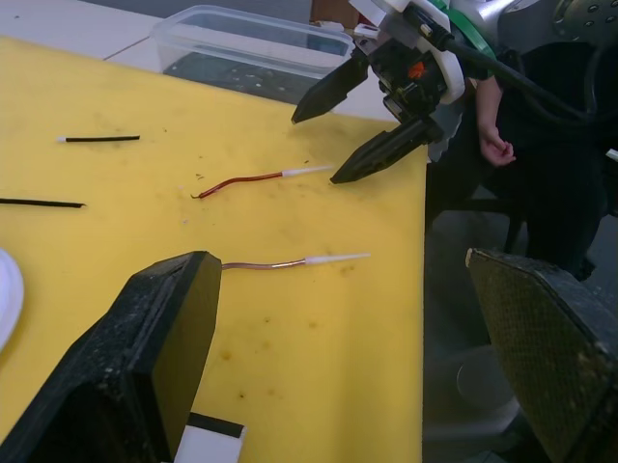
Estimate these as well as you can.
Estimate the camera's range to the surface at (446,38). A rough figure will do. ~22 cm
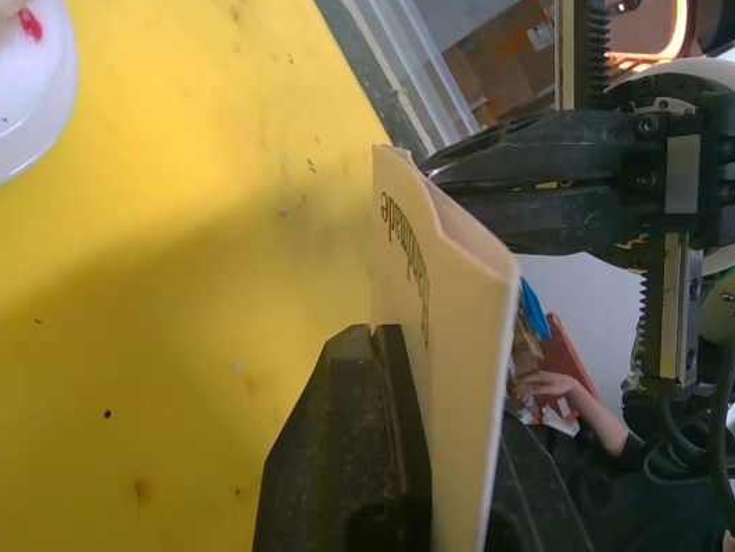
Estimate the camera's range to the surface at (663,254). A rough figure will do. ~14 cm
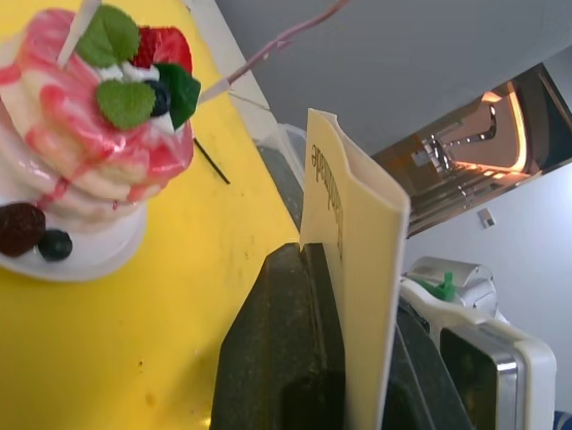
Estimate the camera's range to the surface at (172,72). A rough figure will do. ~17 cm
